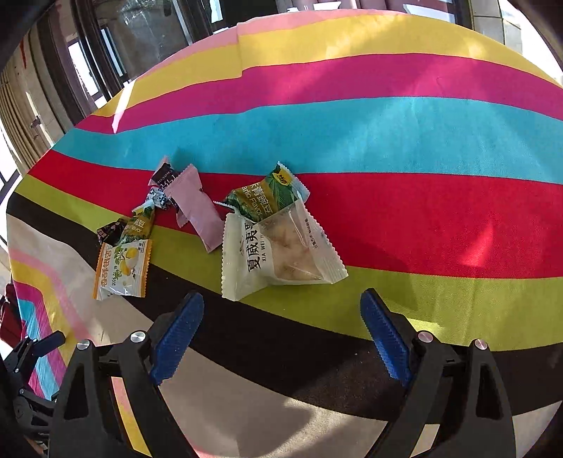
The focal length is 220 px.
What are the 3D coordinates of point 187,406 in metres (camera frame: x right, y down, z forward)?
(-0.061, 0.109, 0.096)

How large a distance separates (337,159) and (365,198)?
38 millimetres

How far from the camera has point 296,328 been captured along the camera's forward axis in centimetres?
12.1

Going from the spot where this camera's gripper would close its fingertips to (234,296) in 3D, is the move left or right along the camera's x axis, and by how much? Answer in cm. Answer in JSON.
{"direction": "left", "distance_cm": 3.0}

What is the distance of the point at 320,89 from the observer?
14.7 cm

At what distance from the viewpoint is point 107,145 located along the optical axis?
26.7cm

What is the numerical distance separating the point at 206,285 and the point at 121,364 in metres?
0.10

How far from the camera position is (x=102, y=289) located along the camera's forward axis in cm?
15.1

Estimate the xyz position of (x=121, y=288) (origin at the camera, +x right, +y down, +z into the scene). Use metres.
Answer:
(-0.141, 0.047, 0.148)

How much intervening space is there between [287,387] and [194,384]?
0.06 m

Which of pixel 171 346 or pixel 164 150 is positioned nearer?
pixel 171 346

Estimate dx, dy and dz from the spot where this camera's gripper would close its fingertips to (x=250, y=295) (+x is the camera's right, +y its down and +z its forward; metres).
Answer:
(-0.023, 0.004, 0.011)

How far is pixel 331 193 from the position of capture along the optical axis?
152 millimetres

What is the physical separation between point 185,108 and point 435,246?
0.892 feet

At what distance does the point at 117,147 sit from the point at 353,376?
16.46 inches

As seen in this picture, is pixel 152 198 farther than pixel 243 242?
Yes

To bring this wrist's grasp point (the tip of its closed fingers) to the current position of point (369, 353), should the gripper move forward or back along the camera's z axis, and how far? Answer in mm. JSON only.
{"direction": "back", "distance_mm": 29}

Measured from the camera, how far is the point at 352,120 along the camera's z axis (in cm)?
14.3

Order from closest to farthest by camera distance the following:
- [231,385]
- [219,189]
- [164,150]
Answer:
1. [231,385]
2. [219,189]
3. [164,150]

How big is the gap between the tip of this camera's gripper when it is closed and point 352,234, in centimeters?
5.8

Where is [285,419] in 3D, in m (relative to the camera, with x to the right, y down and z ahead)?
(0.001, 0.101, 0.086)

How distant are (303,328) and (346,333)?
26mm

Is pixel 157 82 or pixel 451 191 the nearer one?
pixel 451 191

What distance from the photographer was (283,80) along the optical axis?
155mm

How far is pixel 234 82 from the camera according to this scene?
175 millimetres

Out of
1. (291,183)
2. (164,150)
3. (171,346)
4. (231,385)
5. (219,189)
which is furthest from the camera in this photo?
(164,150)

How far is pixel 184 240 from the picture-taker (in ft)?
0.62
